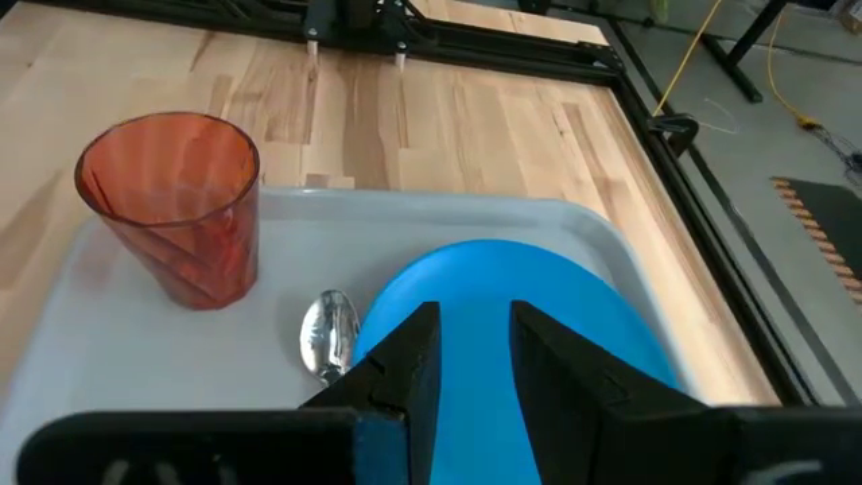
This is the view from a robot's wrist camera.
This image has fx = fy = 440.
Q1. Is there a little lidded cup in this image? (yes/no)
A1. No

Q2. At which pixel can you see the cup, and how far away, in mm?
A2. 171,202, 281 millimetres

